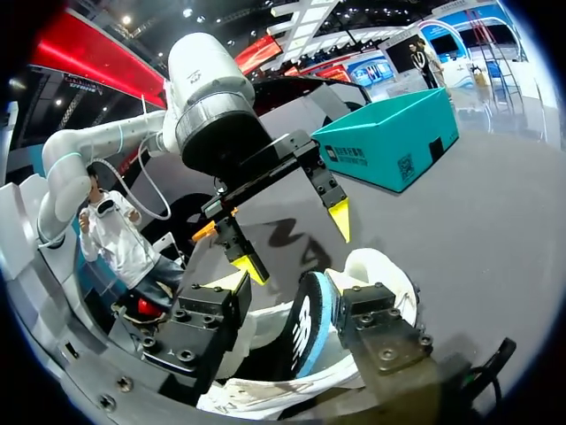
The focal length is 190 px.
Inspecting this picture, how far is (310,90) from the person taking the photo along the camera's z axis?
91.61 inches

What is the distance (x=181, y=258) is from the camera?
184.7 centimetres

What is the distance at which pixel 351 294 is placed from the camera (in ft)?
0.252

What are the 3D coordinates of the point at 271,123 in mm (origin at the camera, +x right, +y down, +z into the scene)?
(-175, -1085, 2353)

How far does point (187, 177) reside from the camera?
2.313m

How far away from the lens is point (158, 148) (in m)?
0.505

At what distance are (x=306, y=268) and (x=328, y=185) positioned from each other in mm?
181

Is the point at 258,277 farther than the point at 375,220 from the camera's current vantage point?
No

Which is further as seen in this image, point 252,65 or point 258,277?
point 252,65

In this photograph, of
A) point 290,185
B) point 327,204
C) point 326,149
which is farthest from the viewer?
point 290,185

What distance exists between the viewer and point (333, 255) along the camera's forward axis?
0.288 m

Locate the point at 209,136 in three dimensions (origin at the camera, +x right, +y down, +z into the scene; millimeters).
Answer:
(-53, -47, 117)

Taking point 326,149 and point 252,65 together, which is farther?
point 252,65

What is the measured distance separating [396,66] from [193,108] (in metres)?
7.905

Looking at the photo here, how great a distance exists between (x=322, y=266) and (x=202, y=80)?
302 mm

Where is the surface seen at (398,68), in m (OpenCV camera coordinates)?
(4.168, -4.989, 4.582)

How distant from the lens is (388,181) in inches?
12.96

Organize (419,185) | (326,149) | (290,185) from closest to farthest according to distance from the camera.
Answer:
(419,185)
(326,149)
(290,185)

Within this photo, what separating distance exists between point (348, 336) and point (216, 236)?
2.294 feet

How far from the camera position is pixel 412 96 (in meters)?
0.386

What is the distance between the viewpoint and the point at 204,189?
2415 millimetres

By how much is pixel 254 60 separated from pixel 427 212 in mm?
7270

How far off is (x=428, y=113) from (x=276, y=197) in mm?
568
